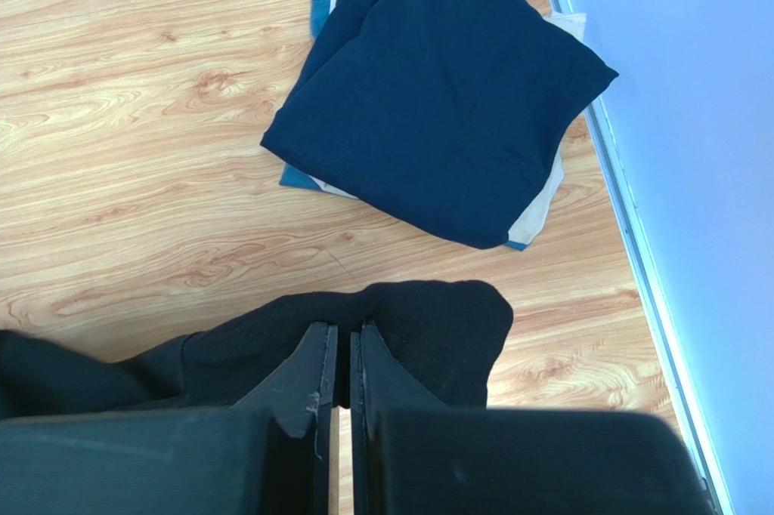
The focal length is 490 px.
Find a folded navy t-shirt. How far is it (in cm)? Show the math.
Location: (444, 107)
Endpoints: (319, 35), (552, 162)
Span in pixels = √((552 - 319)² + (162 - 35)²) = 265 px
Physical span ≈ 22.4 cm
Depth = focal length · physical span / span in pixels = 490 · 22.4 / 265 = 41.4 cm
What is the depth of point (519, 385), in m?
0.45
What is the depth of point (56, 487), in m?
0.03
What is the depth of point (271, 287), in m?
0.46
